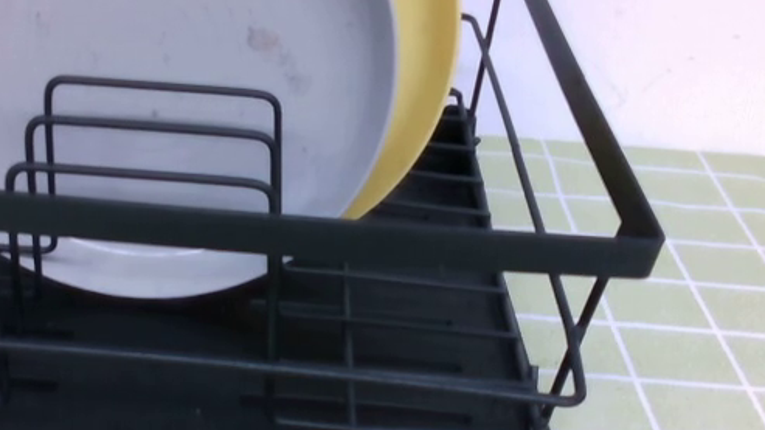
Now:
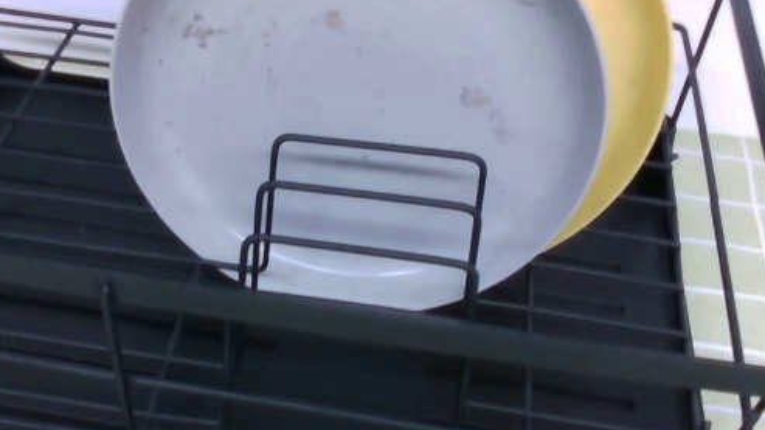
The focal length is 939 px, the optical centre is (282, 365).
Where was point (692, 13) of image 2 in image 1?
[479, 6]
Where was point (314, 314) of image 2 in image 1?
[79, 209]
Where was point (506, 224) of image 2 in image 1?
[311, 186]
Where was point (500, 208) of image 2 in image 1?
[303, 169]
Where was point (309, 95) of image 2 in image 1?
[85, 44]
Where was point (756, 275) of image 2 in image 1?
hidden
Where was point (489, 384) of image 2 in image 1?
[311, 358]
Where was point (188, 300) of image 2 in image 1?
out of view
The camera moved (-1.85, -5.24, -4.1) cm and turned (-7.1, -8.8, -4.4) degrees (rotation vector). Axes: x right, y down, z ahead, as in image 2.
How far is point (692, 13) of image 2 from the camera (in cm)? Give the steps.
In image 1: (479, 6)
Lens distortion: small
Corrected for the turn = (479, 6) rotated by (7.1, 8.8, 4.4) degrees = (688, -133)
Disparity in y = -133 - 13 = -146 px
Pixels from centre = -133 - 365 = -498 px
Depth = (focal length × move down - pixels from centre × move ahead) / disparity = (939 × (-5.24) - (-498) × (-4.1)) / (-146) = (-4920.36 - 2041.8) / (-146) = -6962.16 / (-146) = 47.7 cm
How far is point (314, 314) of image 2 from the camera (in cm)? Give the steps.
In image 1: (79, 209)
Lens distortion: small
Corrected for the turn = (79, 209) rotated by (7.1, 8.8, 4.4) degrees = (240, 81)
Disparity in y = 81 - 314 = -233 px
Pixels from centre = 81 - 365 = -284 px
Depth = (focal length × move down - pixels from centre × move ahead) / disparity = (939 × (-5.24) - (-284) × (-4.1)) / (-233) = (-4920.36 - 1164.4) / (-233) = -6084.76 / (-233) = 26.1 cm
